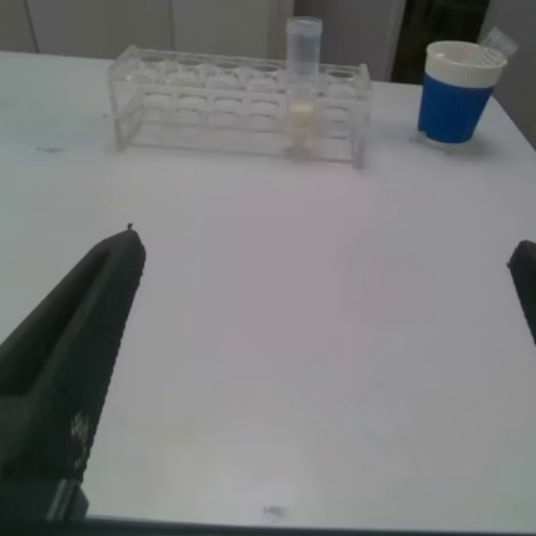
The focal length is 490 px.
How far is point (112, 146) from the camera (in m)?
0.47
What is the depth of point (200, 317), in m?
0.31
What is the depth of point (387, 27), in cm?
113.4
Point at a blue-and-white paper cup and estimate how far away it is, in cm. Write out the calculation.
Location: (463, 64)
Opposite edges: (456, 141), (468, 44)
Size in pixels = √((468 − 456)² + (141 − 44)²) = 98 px
True size ≈ 9.8 cm
Depth = focal length × true size / size in pixels = 490 × 9.8 / 98 = 49.0 cm
